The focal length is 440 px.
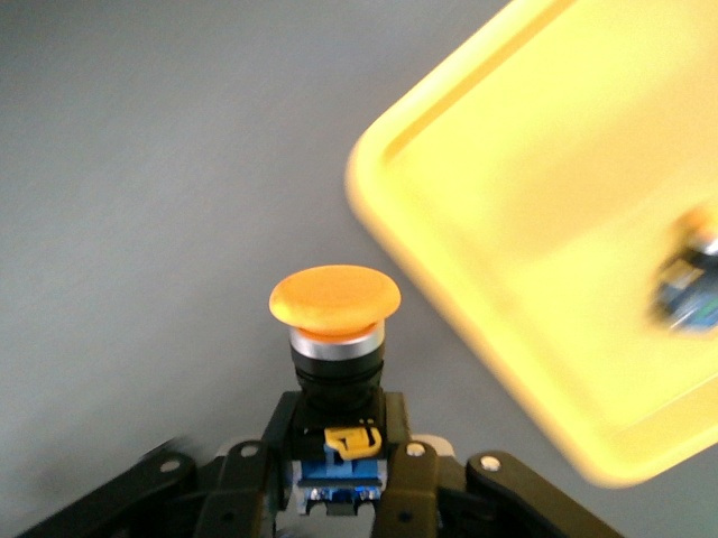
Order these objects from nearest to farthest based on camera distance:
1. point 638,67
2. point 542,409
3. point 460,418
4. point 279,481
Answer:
point 279,481 < point 638,67 < point 542,409 < point 460,418

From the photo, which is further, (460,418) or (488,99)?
(460,418)

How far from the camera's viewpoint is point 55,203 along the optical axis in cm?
28.4

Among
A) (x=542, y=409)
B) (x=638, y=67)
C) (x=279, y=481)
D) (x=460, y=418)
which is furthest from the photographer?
(x=460, y=418)

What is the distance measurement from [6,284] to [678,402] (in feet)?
1.66

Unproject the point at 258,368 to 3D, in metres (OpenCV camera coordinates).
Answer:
(-0.078, 0.074, 0.328)

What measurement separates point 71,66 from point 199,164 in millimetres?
90

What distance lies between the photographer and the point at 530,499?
0.10m

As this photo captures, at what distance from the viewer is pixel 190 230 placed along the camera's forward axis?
291 millimetres

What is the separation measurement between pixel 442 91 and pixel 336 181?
0.280 feet

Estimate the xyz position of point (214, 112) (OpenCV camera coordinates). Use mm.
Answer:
(-90, -97, 265)

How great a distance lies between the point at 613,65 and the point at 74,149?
1.095 ft

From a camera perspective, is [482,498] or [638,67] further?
[638,67]

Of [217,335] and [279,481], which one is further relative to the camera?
[217,335]

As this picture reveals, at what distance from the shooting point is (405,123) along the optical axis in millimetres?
239

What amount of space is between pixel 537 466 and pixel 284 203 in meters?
0.30

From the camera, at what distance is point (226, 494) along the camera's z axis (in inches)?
3.69

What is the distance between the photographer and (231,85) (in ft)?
0.85

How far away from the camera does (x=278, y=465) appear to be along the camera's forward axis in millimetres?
123

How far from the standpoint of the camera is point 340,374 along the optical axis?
0.12 meters

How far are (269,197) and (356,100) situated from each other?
82 millimetres

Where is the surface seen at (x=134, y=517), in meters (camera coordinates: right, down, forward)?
(-0.050, 0.054, 0.094)

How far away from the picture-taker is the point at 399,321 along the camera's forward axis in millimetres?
315
